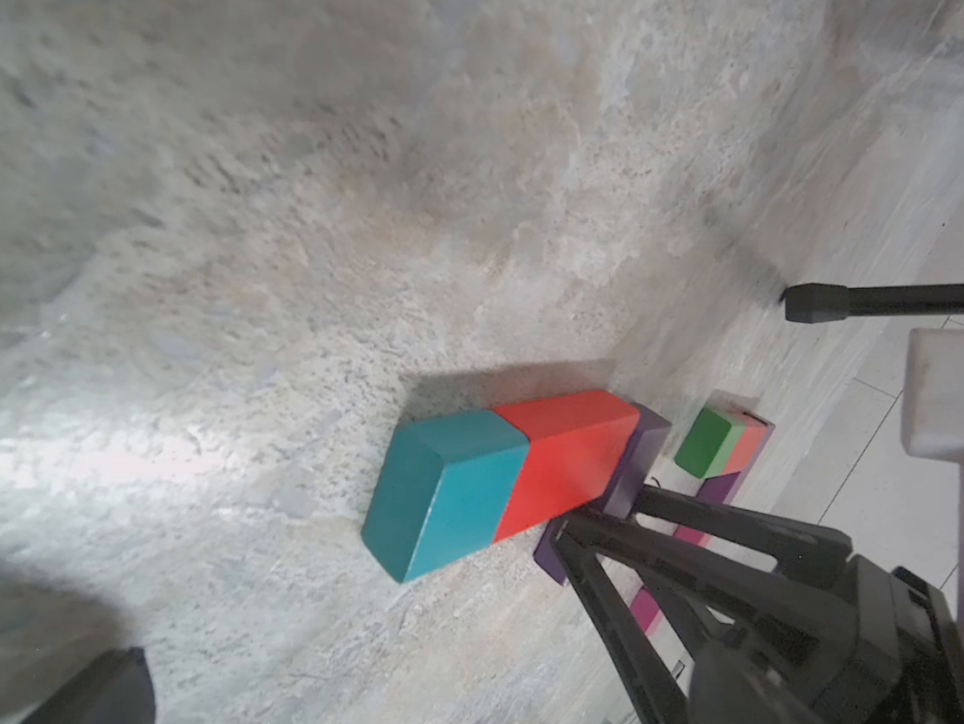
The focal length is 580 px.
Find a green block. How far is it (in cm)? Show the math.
Pixel: (716, 432)
Endpoints: (693, 474), (725, 415)
Apparent span = sqrt((725 - 693)**2 + (474 - 415)**2) = 67 px
Real span ~ 3.0 cm
Distance = focal length * real span / apparent span = 580 * 3.0 / 67 = 26.0 cm
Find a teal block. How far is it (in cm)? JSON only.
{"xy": [455, 458], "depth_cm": 11.4}
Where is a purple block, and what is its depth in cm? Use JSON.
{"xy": [629, 479], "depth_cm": 19.4}
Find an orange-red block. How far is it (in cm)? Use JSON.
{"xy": [577, 429], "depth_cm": 14.6}
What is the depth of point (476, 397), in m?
0.14
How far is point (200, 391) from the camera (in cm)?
8.5
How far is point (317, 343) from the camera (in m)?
0.10
